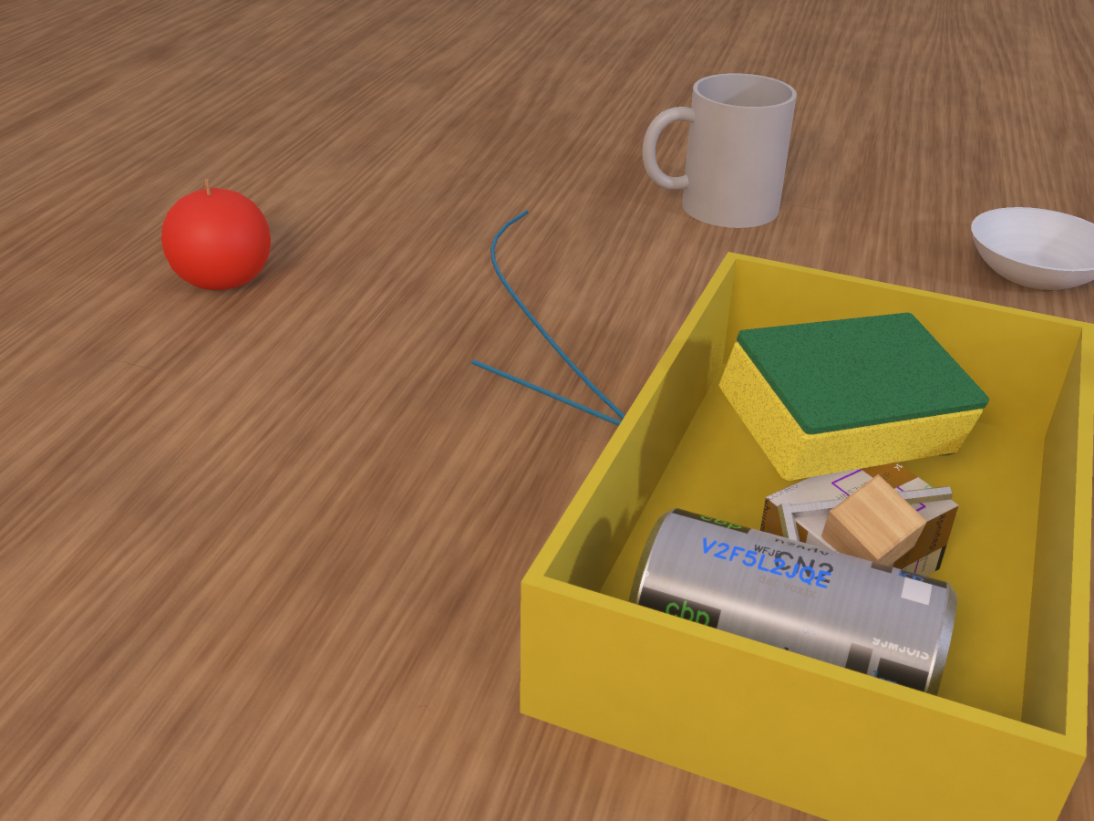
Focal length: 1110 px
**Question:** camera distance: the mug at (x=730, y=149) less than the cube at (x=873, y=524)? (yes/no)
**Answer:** No

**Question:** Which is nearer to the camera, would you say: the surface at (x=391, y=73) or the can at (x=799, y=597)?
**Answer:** The can at (x=799, y=597)

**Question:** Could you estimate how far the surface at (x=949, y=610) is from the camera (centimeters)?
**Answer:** Roughly 42.2 cm

